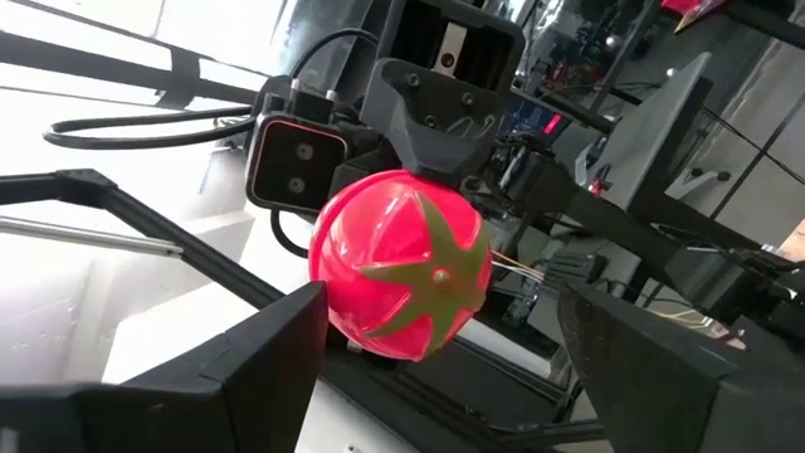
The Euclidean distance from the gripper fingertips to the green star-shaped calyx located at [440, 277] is 9 mm.
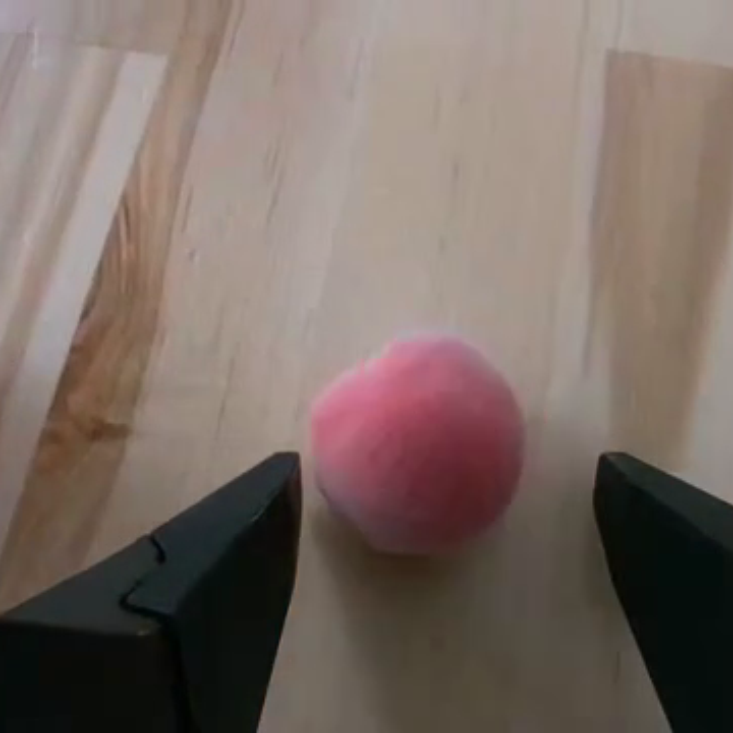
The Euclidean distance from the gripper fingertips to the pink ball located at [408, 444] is 14 mm.
